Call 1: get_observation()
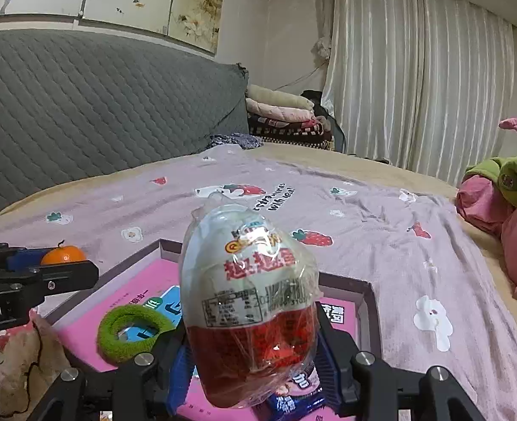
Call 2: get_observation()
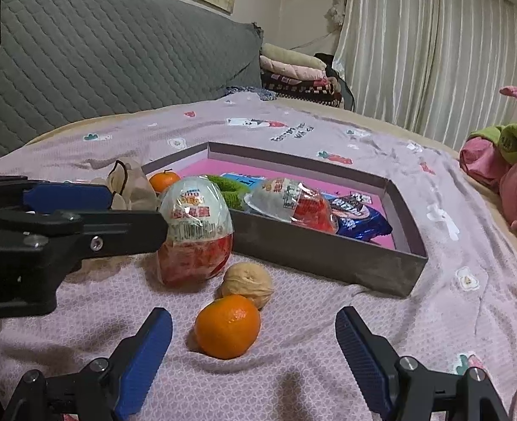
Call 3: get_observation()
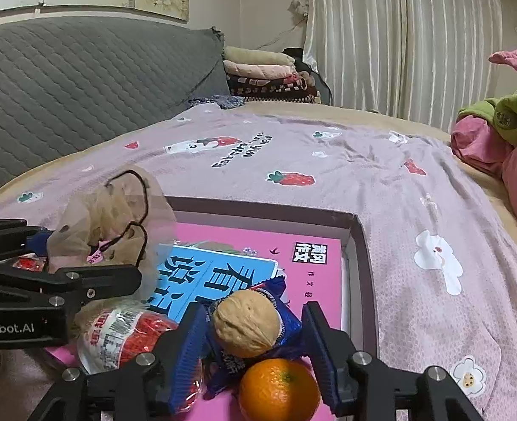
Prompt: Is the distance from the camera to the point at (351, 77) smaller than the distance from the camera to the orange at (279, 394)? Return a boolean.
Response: False

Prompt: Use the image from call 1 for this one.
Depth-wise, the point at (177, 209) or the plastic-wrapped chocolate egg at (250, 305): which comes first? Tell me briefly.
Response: The closer one is the plastic-wrapped chocolate egg at (250, 305).

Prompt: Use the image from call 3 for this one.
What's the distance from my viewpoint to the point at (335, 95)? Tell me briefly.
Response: Maybe 2.418 metres.

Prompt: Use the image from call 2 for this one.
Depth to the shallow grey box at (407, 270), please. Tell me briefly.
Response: Close to 0.174 metres.

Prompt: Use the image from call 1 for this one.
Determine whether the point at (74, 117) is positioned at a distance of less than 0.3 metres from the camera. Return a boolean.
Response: False

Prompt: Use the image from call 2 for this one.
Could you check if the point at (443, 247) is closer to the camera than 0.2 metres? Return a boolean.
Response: False

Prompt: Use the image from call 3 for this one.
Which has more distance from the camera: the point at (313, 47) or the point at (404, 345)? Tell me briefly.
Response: The point at (313, 47) is more distant.

